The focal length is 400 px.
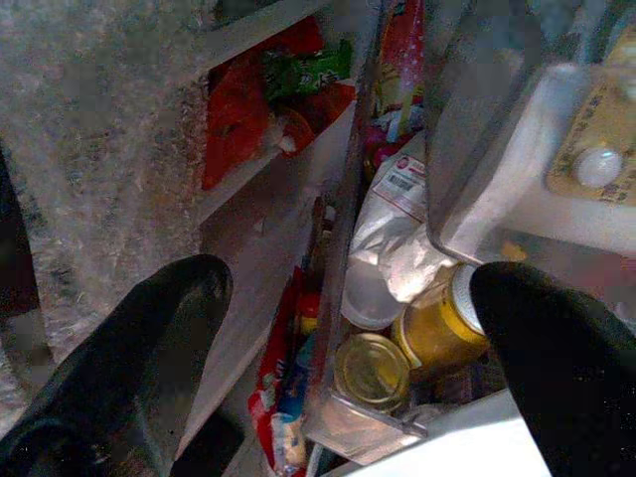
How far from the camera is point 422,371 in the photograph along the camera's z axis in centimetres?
29.2

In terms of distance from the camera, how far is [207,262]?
0.090m

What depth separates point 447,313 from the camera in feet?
0.868

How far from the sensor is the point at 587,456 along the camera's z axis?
6.6cm

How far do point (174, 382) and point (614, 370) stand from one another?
0.239ft

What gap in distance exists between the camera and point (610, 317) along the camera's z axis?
0.068m

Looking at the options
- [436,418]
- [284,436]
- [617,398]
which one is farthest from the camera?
[284,436]

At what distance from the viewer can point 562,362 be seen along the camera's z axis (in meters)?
0.073

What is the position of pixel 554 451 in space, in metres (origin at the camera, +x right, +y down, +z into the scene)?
(0.043, 0.040, 0.074)

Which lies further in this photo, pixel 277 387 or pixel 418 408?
pixel 277 387

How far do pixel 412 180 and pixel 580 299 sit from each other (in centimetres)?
21.5

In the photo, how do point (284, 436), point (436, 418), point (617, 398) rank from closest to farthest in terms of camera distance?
point (617, 398) < point (436, 418) < point (284, 436)

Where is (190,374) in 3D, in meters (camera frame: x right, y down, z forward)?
(-0.026, 0.028, 0.081)

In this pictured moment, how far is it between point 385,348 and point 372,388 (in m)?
0.030

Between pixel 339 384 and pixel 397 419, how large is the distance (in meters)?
0.044

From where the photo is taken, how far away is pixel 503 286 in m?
0.093

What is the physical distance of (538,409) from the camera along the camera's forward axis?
0.262 feet

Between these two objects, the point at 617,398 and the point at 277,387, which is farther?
the point at 277,387

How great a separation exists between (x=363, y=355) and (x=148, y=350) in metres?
0.241

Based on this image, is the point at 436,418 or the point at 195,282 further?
the point at 436,418

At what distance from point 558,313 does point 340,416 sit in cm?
22.2

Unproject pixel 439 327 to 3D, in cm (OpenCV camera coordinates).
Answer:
(8.0, 6.2, 27.1)

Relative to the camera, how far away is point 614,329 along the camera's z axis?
6.5cm
